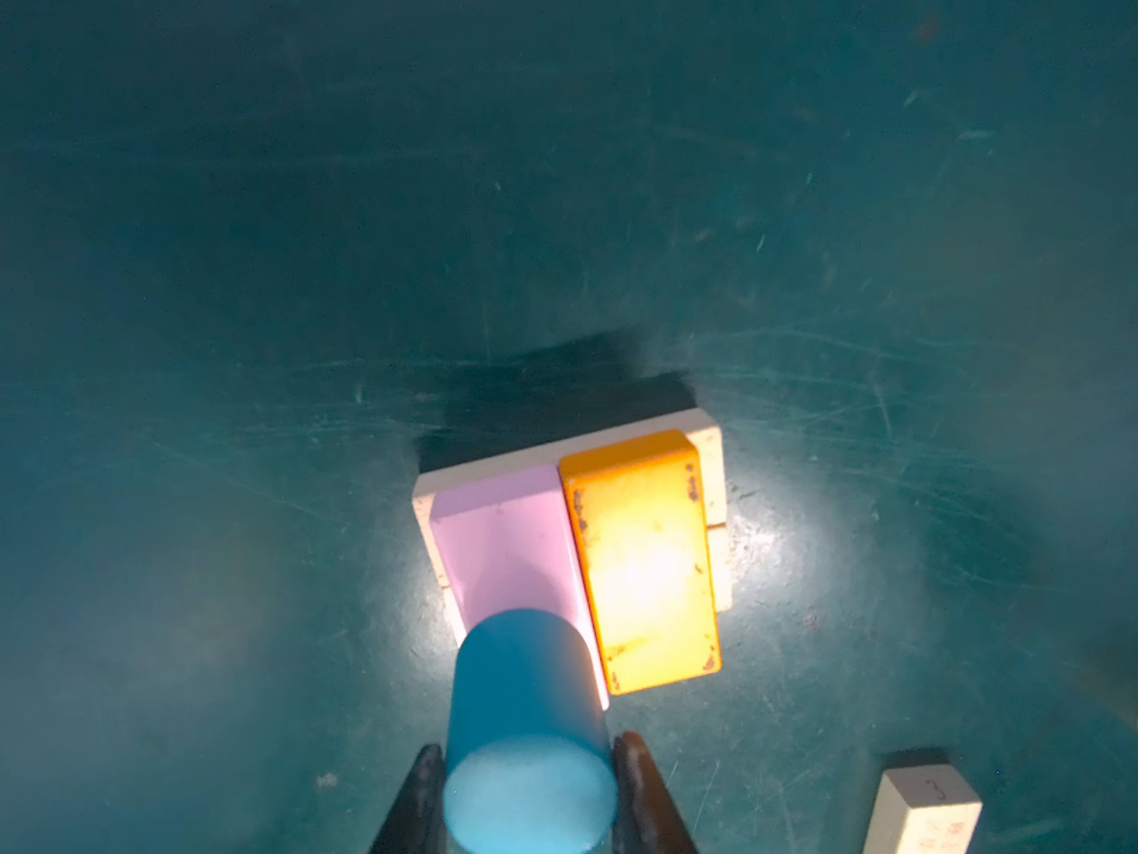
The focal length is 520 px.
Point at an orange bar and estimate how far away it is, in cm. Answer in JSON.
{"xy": [633, 484], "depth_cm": 11.6}
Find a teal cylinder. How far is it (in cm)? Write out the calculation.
Location: (529, 786)
Edge pixels: (448, 738), (608, 738)
Span in pixels = 608 - 448 = 160 px
True span: about 2.7 cm
Depth = focal length * true span / span in pixels = 520 * 2.7 / 160 = 8.8 cm
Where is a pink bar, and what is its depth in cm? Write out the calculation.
Location: (498, 520)
Edge pixels: (460, 612), (583, 584)
Span in pixels = sqrt((583 - 460)^2 + (612 - 584)^2) = 126 px
True span: about 3.0 cm
Depth = focal length * true span / span in pixels = 520 * 3.0 / 126 = 12.4 cm
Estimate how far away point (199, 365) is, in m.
0.132
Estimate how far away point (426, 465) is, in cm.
14.3
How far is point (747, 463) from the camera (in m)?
0.146
